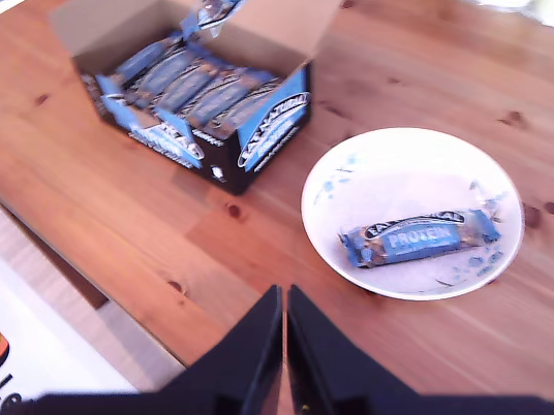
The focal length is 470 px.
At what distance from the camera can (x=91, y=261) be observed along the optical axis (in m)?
0.46

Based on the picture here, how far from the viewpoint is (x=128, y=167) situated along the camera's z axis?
53.5cm

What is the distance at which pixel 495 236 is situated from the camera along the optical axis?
41.7 centimetres

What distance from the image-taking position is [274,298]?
11.8cm

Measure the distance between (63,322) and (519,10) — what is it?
0.69 metres

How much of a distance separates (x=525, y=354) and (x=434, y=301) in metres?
0.08

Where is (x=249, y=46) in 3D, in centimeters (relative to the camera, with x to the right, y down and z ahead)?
(-3.2, -18.5, 53.7)

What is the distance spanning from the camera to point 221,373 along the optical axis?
0.09m

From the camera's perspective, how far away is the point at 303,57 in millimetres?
490

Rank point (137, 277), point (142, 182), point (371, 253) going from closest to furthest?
point (371, 253), point (137, 277), point (142, 182)

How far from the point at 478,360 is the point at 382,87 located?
0.34 metres

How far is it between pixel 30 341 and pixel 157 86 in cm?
29.5

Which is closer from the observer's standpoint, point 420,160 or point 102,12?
point 420,160

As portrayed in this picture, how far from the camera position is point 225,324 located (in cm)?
41.3

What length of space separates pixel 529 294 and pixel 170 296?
12.53 inches

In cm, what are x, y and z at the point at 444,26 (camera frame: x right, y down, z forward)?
(23.1, -24.9, 64.3)

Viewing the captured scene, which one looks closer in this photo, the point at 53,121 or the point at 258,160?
the point at 258,160

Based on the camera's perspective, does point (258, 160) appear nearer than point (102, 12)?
Yes

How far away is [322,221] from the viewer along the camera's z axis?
0.45m

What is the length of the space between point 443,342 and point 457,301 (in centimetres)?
4.0

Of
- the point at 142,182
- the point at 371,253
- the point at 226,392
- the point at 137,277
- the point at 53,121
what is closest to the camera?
the point at 226,392

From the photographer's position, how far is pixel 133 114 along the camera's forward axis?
466 mm

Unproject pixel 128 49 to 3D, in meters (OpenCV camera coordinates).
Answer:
(-0.183, -0.196, 0.578)
